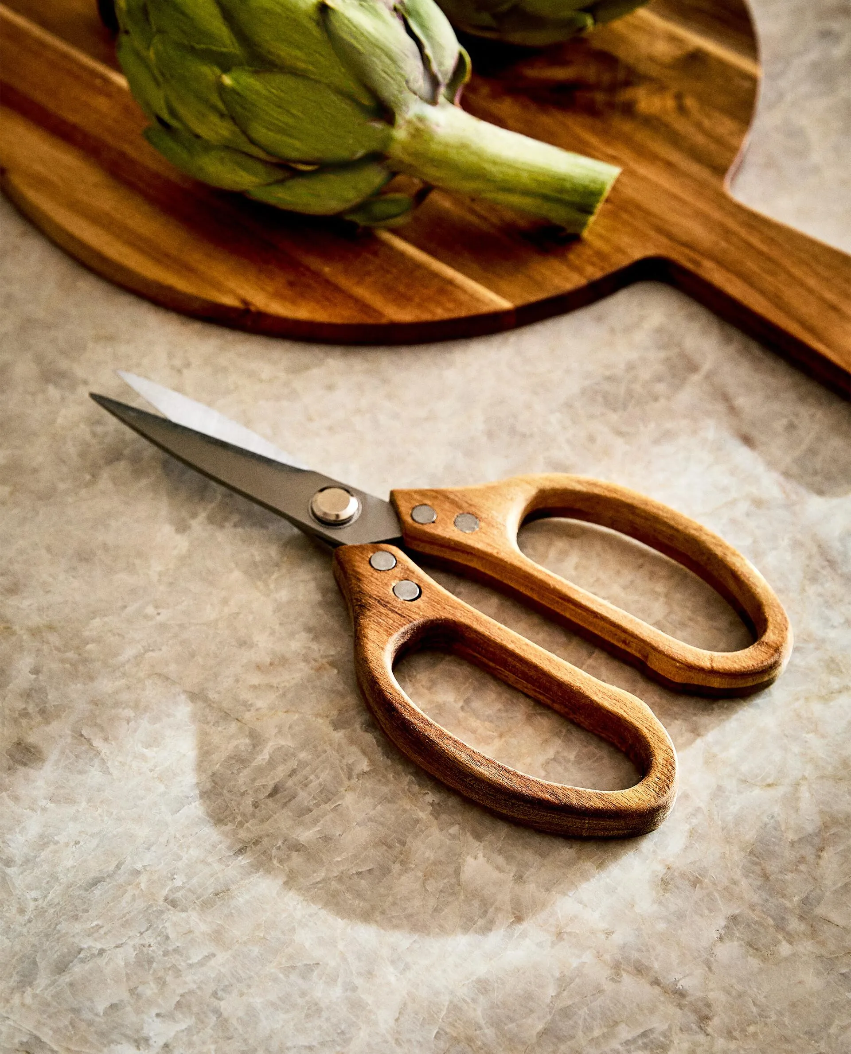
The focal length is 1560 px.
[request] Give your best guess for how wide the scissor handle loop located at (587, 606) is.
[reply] 4.1cm.
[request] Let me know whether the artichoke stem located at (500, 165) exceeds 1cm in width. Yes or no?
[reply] Yes.
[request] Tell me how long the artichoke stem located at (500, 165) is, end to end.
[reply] 6.9cm.
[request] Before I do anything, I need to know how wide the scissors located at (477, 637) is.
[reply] 8.4cm.
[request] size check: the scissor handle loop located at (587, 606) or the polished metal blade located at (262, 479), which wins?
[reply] The scissor handle loop.
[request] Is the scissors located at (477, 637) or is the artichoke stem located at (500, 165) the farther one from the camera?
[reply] The artichoke stem.
